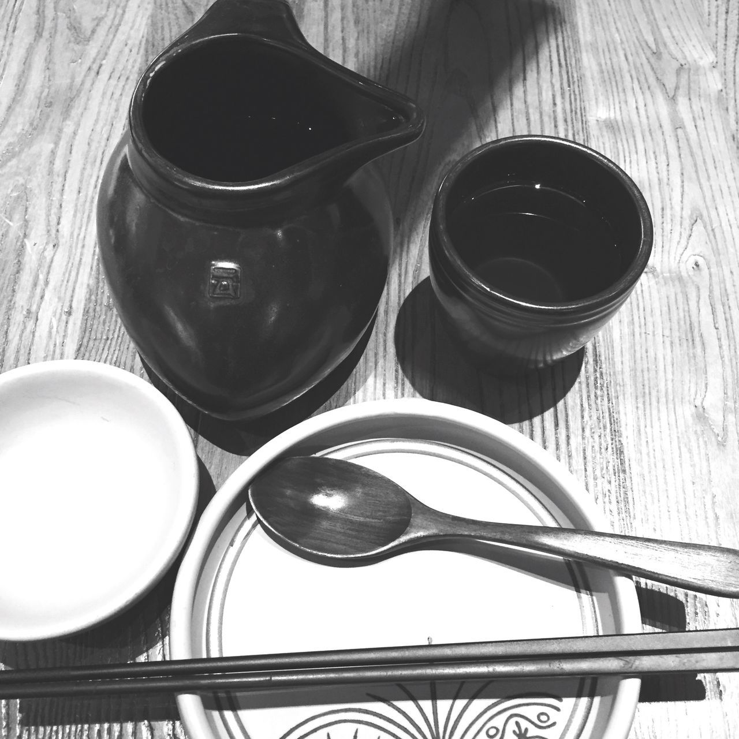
Input: Is the black ceramic cup in front of the cup rim at pixel column 525, row 305, as seen from the camera?
(A) Yes
(B) No
Output: (B) No
Input: what is distance between the cup rim at pixel column 525, row 305 and the black ceramic cup at pixel column 535, row 249
(A) 27cm
(B) 13cm
(C) 3cm
(D) 6cm
Output: (D) 6cm
Input: Along the viewing direction, how far away is point column 605, row 583?
(A) 23cm
(B) 35cm
Output: (B) 35cm
Input: Are the camera and point column 401, row 124 separated by more than 80cm?
(A) Yes
(B) No
Output: (B) No
Input: which one is more distant point column 92, row 161 or point column 183, row 447
(A) point column 183, row 447
(B) point column 92, row 161
Output: (B) point column 92, row 161
Input: What's the straight distance from point column 92, row 161 over to point column 183, row 447?
(A) 10cm
(B) 24cm
(C) 7cm
(D) 16cm
Output: (D) 16cm
